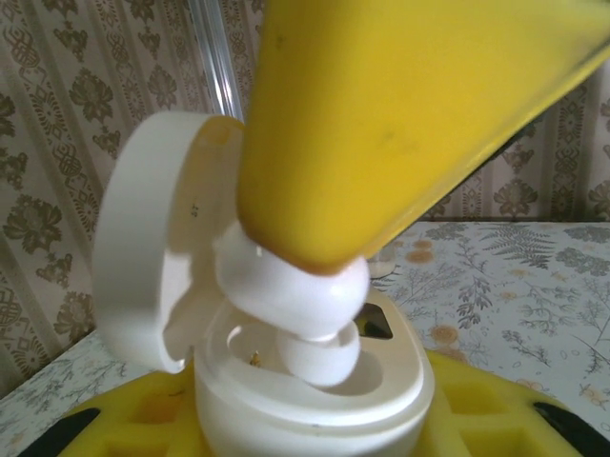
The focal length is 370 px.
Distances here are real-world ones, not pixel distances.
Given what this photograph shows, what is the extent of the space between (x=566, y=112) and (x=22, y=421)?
2.638 ft

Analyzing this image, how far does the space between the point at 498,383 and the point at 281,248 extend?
0.051 metres

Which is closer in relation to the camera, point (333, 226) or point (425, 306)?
point (333, 226)

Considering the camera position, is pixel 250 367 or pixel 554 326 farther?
pixel 554 326

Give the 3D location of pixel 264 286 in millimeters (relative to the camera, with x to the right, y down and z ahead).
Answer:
(-5, 7, 46)

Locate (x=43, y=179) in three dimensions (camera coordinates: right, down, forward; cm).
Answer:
(-33.1, -6.2, 45.9)

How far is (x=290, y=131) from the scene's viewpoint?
0.126ft

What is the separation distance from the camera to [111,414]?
2.33 inches

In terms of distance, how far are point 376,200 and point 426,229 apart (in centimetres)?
62.7

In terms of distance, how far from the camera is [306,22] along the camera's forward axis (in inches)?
1.37

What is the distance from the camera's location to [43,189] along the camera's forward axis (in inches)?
18.05

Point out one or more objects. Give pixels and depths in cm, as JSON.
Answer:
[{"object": "charging case", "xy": [314, 405], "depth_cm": 4.6}, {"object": "earbud", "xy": [303, 290], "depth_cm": 4.6}]

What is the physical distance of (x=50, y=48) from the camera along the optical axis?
1.525 ft

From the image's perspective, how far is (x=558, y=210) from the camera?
62.9 centimetres

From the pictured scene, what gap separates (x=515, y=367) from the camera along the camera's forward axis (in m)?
0.335

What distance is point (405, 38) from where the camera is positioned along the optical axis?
3.3 centimetres

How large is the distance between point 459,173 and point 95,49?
0.628 meters

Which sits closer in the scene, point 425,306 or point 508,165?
point 425,306
